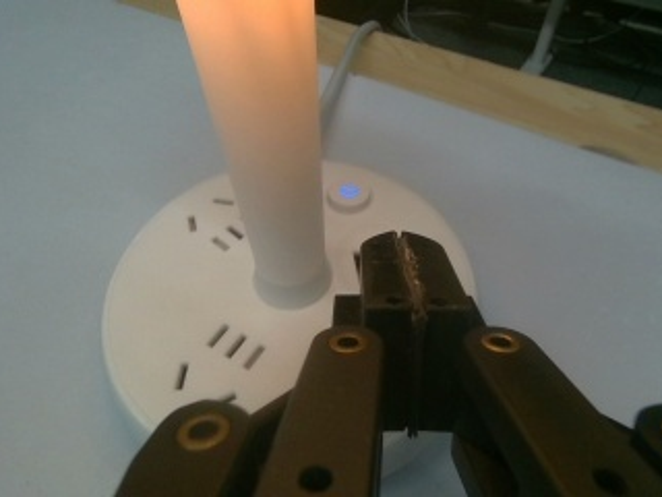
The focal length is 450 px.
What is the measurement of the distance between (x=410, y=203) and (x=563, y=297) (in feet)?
0.23

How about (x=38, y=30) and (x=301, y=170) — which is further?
(x=38, y=30)

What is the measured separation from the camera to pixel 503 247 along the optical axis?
0.608 feet

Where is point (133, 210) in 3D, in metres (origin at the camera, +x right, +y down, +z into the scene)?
(-0.087, -0.017, 0.202)

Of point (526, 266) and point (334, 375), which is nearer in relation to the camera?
point (334, 375)

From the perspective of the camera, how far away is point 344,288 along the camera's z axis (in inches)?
5.17

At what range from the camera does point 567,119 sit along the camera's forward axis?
0.28 metres

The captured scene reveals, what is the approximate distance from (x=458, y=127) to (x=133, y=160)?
16.7cm

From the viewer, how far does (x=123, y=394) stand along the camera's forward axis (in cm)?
11.9

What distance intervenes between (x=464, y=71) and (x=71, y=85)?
0.25m

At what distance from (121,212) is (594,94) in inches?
11.93

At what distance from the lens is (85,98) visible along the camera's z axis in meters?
0.26

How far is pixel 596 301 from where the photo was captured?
0.17 metres

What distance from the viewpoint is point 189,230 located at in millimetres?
153

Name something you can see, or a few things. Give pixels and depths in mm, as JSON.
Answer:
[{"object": "small button", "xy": [348, 193], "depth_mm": 161}, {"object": "stem", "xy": [257, 133], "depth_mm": 87}]

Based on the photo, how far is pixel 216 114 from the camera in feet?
0.29

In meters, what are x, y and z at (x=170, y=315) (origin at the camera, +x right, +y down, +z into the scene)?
(-0.046, 0.020, 0.133)

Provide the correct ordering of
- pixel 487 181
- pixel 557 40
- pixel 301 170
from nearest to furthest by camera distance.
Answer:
pixel 301 170 → pixel 487 181 → pixel 557 40
